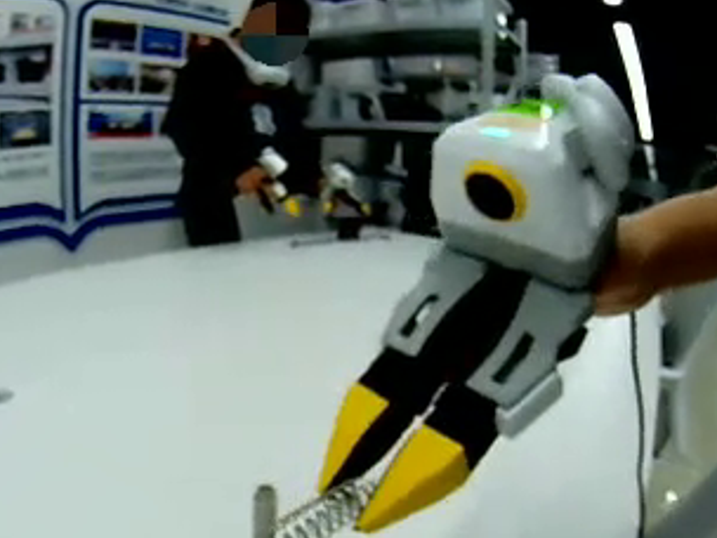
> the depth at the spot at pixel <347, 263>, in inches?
50
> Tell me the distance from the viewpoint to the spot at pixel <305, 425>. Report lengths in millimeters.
463
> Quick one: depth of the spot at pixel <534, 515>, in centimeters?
35
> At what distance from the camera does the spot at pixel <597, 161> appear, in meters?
0.18
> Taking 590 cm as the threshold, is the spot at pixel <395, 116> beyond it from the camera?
No
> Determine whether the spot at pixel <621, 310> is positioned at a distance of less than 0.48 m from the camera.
Yes
